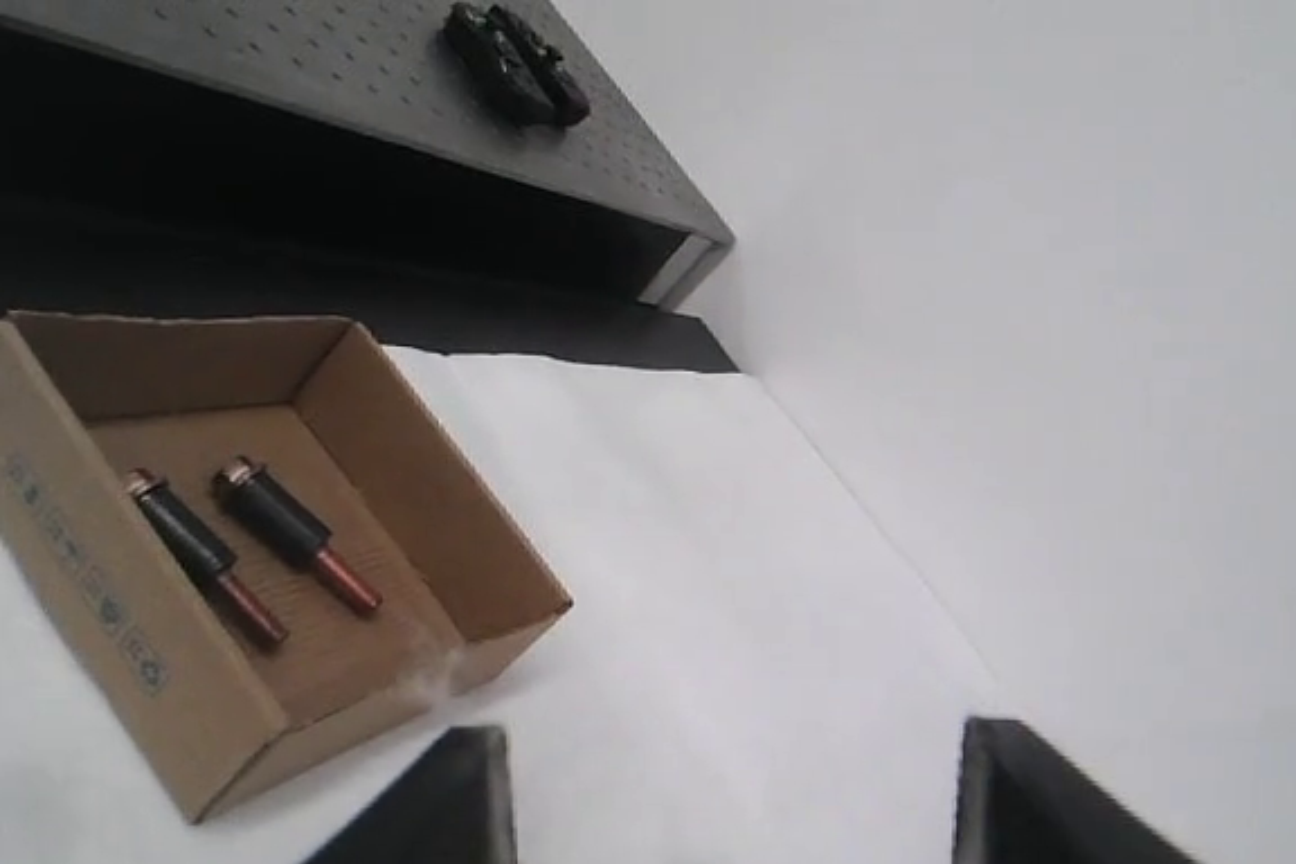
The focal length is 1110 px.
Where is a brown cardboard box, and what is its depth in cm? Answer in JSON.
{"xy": [102, 394], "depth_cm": 36.8}
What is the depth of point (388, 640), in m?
0.403
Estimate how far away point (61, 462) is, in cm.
30.6
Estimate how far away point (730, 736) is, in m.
0.509
